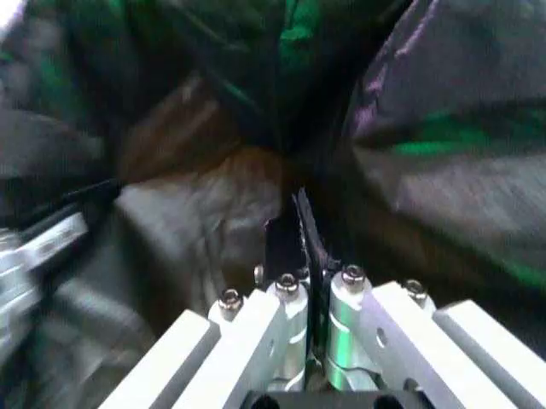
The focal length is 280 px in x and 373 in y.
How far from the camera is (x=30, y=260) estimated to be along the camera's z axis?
13.7cm
